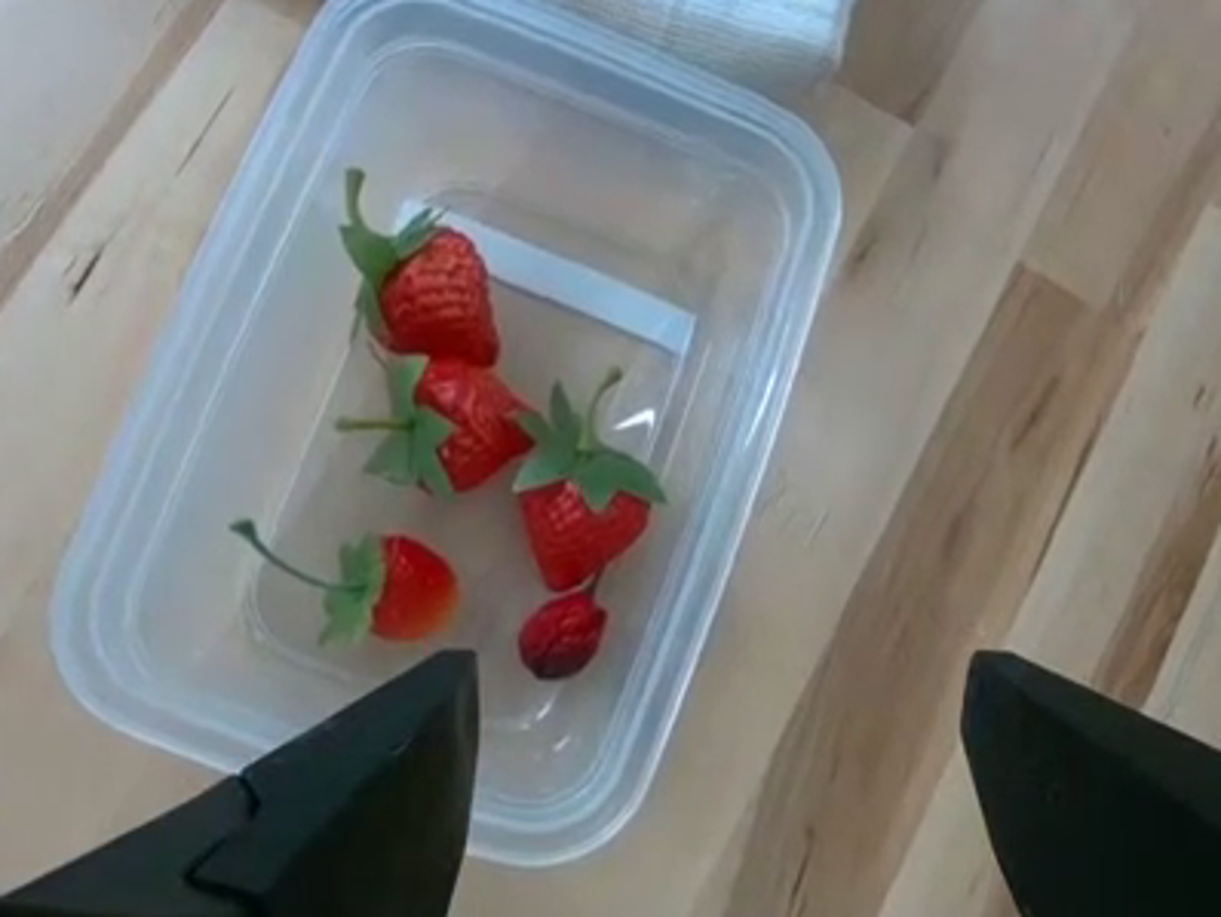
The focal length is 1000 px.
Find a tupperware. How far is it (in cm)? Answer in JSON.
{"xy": [633, 182], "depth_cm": 27.3}
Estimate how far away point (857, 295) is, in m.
0.278
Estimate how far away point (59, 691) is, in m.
0.235
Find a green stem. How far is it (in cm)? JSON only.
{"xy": [237, 525], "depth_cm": 24.1}
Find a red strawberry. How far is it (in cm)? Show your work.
Location: (421, 292)
Edges: (362, 282), (475, 254)
Size in the image = √((475 − 362)² + (282 − 254)²) = 116 px
Physical size ≈ 2.7 cm
Depth = focal length × physical size ÷ size in the image = 1000 × 2.7 ÷ 116 = 23.3 cm
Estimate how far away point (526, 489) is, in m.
0.230
